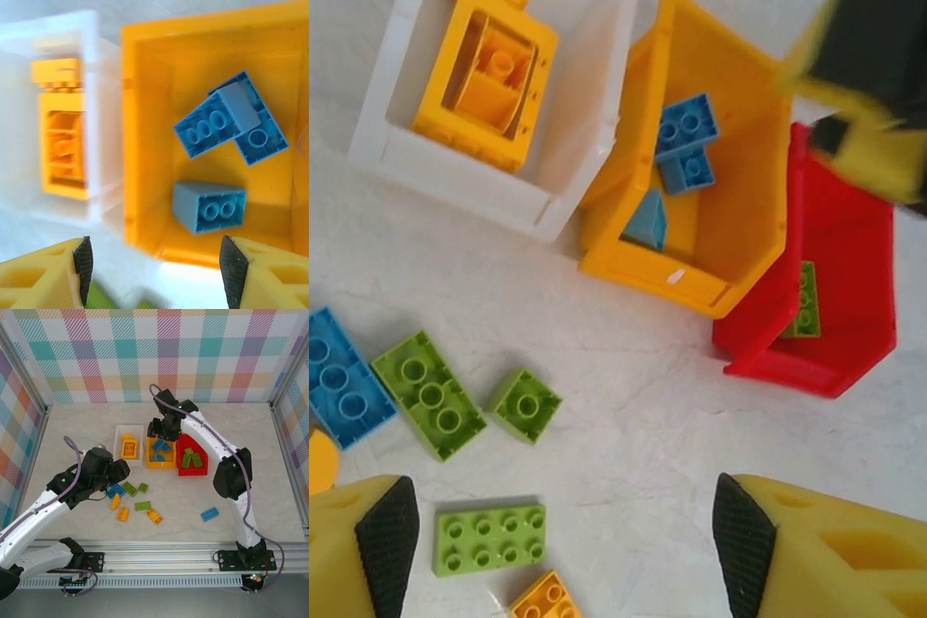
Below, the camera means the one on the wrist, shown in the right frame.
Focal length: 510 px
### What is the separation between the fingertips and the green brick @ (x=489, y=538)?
It measures 20.9 cm.

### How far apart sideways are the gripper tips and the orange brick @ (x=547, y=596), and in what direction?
Just about 0.8 cm left.

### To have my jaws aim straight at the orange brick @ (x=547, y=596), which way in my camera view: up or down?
Looks like down.

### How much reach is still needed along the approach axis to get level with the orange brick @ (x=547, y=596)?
Close to 11.1 cm.

